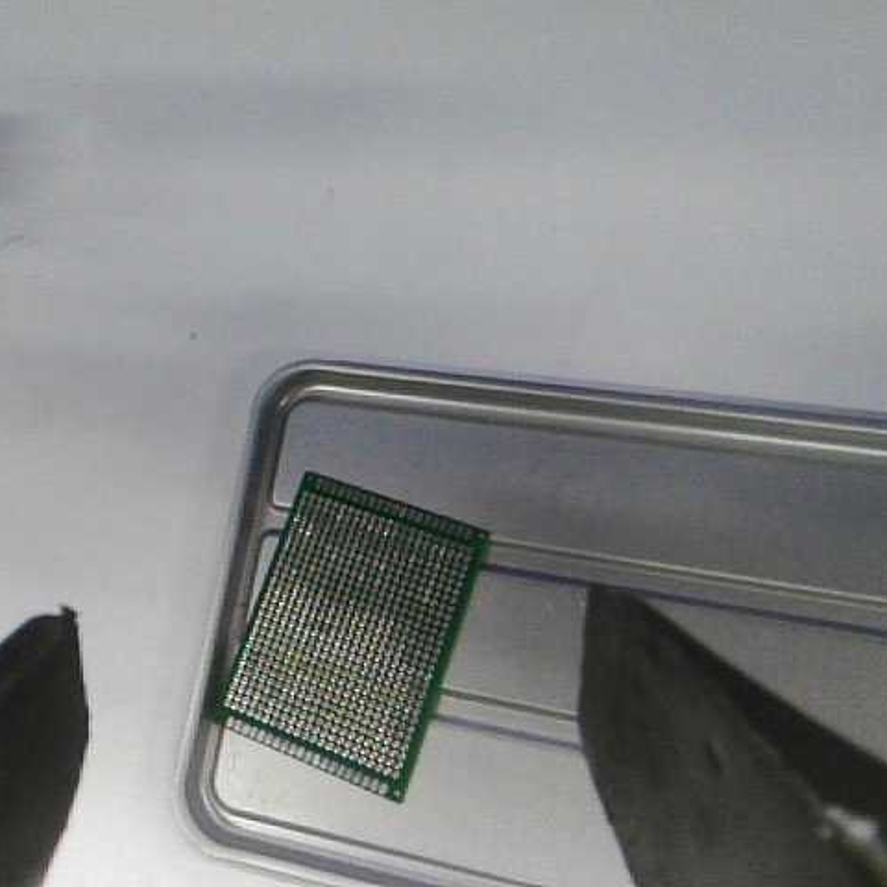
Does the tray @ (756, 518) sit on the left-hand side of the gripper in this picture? nope
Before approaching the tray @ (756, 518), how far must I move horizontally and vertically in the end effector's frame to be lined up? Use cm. It's 11.9cm to the right and 4.4cm down in the gripper's frame.
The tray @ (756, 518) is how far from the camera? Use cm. It's 25.6cm away.
